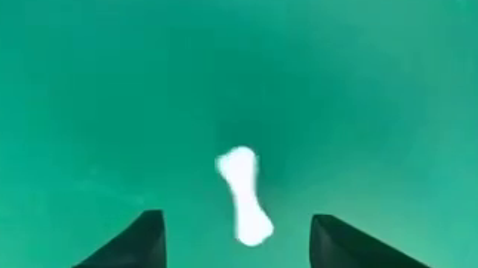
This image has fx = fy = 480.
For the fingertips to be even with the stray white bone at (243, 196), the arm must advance 0.017m.
